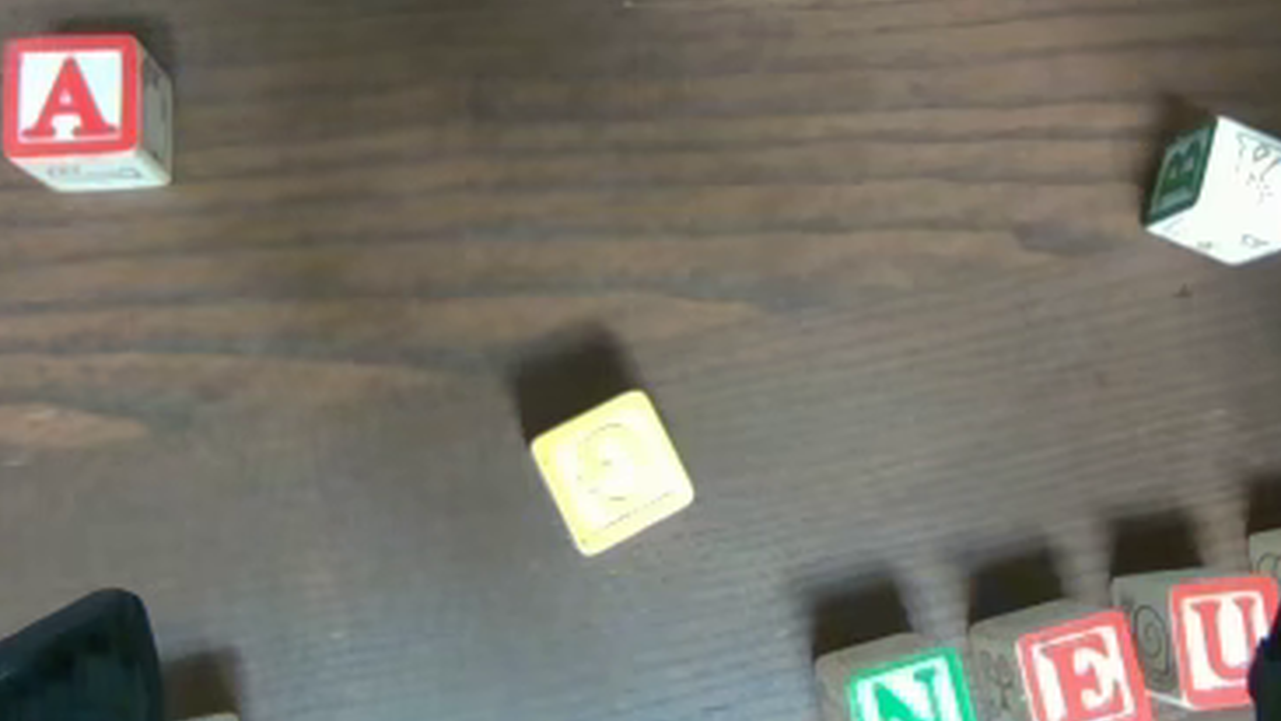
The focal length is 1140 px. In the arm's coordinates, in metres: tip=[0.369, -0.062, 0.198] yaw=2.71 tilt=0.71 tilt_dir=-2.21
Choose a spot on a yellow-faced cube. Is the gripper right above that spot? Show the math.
Yellow-faced cube: at (614, 477)
Where the gripper would land: (548, 573)
Error right in the image ≈ 0.012 m
Error up in the image ≈ 0.023 m
Image right, in the arm's axes = (cos(yaw), sin(yaw)) = (cos(2.71), sin(2.71)) = (-0.908, 0.418)
Image up, in the arm's axes = (-sin(yaw), cos(yaw)) = (-0.418, -0.908)
Move = error right * image right + error up * image up = 0.012 * (-0.908, 0.418) + 0.023 * (-0.418, -0.908) = (-0.021, -0.016) m
Goal = tip + move = (0.369, -0.062) + (-0.021, -0.016) = (0.348, -0.078) m
Distance to move = sqrt((-0.021)^2 + (-0.016)^2) = 0.026 m
Lined up (within 0.02 m)? 0.026 >= 0.02, so no
